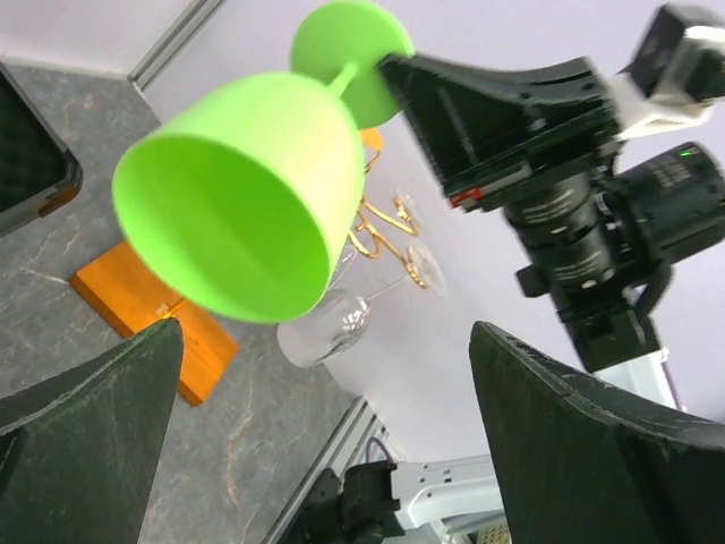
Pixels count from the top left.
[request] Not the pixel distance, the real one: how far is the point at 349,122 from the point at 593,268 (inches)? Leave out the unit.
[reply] 8.8
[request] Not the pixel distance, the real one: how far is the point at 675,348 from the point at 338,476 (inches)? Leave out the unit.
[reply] 21.5
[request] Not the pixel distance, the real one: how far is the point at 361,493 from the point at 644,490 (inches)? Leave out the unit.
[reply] 22.1
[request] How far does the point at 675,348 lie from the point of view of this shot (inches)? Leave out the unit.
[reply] 29.9
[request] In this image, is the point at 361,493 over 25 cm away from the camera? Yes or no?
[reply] yes
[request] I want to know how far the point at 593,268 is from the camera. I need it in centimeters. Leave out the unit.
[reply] 33.7
